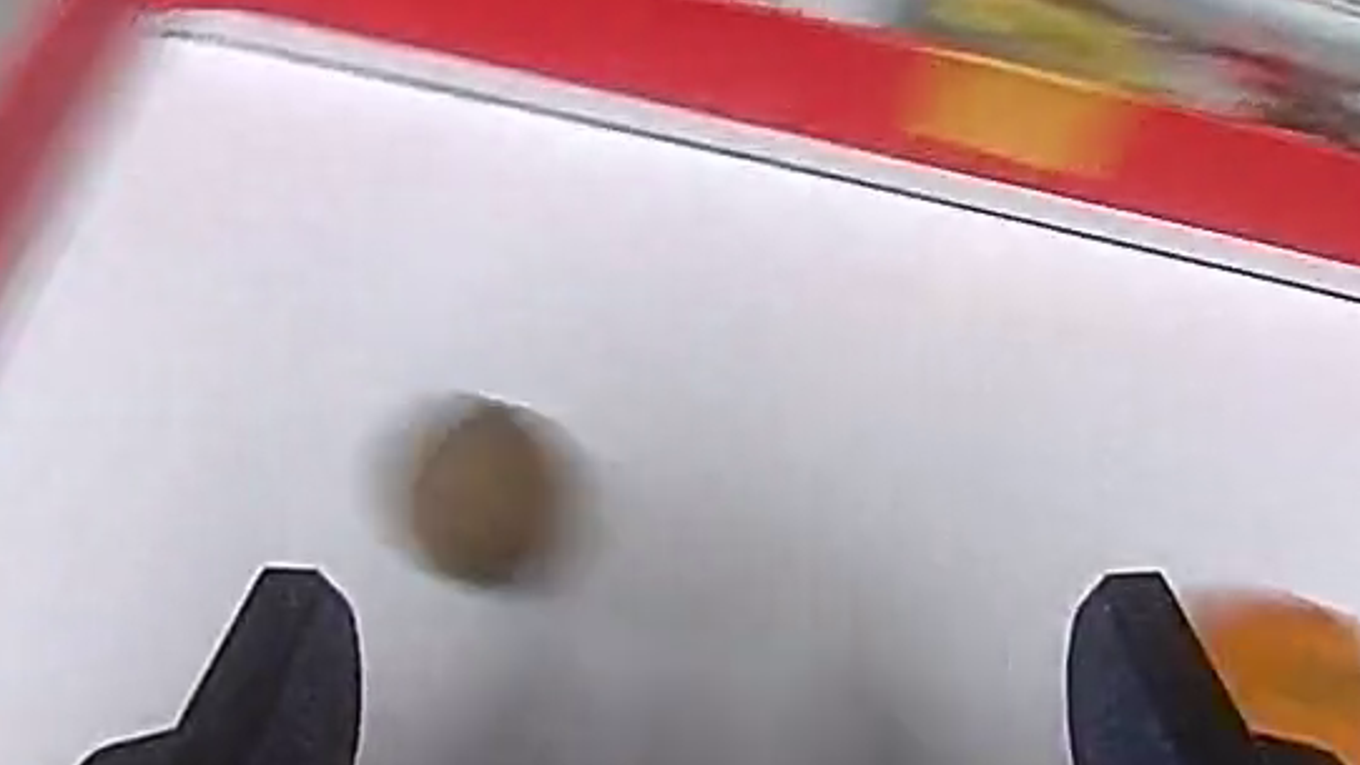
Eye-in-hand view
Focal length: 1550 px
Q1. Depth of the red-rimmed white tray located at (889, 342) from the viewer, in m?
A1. 0.219 m.

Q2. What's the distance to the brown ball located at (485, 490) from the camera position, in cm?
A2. 17.8 cm.

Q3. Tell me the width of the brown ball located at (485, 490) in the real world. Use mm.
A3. 20 mm.

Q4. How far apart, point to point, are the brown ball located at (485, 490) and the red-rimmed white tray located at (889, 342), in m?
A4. 0.067 m.

